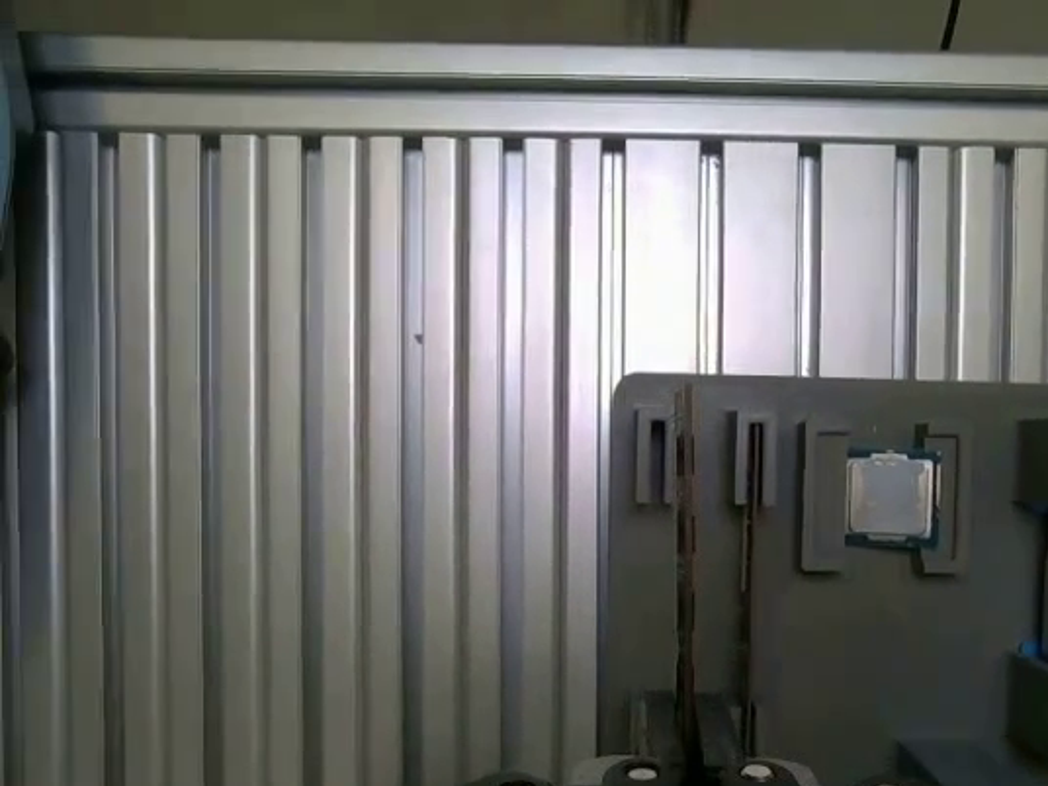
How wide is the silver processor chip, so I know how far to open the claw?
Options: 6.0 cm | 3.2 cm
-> 3.2 cm
